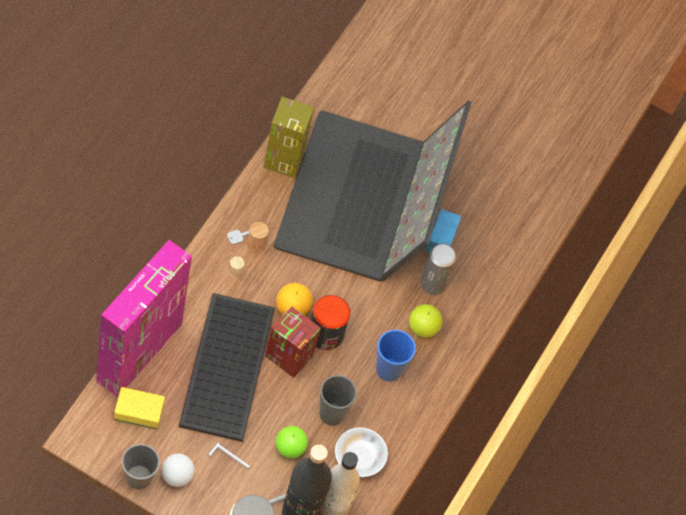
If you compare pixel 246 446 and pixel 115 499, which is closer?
pixel 246 446

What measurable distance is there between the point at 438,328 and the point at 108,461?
2.363 feet

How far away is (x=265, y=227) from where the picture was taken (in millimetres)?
4731

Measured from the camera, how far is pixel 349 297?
4.758 m

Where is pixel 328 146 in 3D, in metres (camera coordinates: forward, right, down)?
(4.904, -0.031, -0.233)

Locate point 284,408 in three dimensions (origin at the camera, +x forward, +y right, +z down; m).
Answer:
(4.625, -0.117, 0.301)

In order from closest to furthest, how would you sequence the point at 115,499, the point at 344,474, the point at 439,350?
the point at 344,474 < the point at 439,350 < the point at 115,499

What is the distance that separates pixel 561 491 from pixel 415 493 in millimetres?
346

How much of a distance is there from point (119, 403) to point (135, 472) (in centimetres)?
13.8

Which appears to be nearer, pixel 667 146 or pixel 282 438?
pixel 282 438

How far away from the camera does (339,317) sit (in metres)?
4.611

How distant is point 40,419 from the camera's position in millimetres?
5364

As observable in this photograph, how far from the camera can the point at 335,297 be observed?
182.32 inches

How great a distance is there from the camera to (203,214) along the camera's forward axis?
5.667 metres

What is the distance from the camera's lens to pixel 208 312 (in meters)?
4.688

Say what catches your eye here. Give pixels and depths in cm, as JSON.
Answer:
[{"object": "can", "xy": [331, 321], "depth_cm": 460.5}, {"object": "bowl", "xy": [364, 448], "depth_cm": 460.2}]

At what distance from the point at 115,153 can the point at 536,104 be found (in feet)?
3.920

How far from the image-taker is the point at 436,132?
4871 mm
